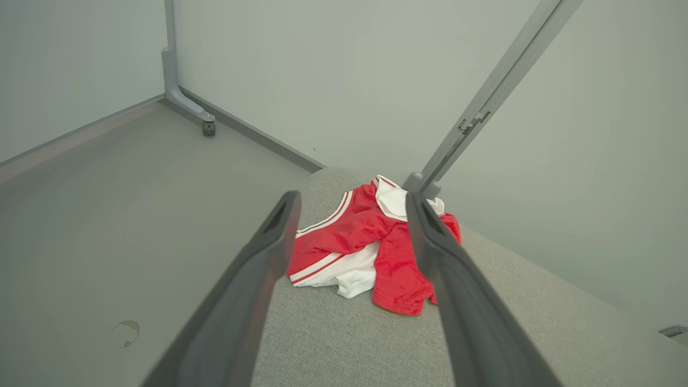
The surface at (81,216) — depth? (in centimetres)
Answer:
Around 66.0 cm.
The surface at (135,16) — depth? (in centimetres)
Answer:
Around 70.3 cm.
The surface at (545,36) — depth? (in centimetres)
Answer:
Around 47.5 cm.
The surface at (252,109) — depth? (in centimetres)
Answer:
Around 86.8 cm.
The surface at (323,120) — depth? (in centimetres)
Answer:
Around 78.4 cm.
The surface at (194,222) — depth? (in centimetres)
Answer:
Around 74.1 cm.
